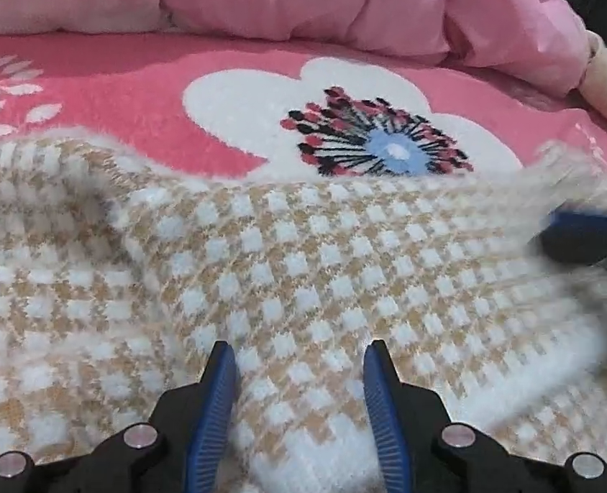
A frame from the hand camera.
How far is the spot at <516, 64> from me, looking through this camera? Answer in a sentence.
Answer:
I'd say 15.8 inches.
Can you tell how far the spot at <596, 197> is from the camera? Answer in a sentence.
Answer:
Its depth is about 9.5 inches.
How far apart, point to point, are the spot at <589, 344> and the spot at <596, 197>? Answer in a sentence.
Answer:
It comes to 5.1 inches.
